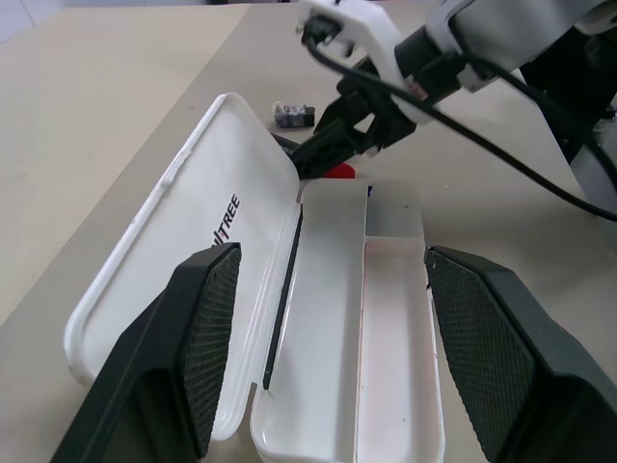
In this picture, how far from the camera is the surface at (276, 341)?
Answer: About 203 millimetres
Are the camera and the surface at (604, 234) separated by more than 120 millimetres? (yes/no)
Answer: Yes
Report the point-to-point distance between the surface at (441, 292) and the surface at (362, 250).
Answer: About 145 millimetres
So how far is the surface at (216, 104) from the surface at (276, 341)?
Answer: About 132 millimetres
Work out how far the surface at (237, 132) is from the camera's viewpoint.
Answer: About 221 millimetres
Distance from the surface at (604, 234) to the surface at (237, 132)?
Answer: About 242 millimetres
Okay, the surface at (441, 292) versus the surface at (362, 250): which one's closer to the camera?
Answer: The surface at (441, 292)
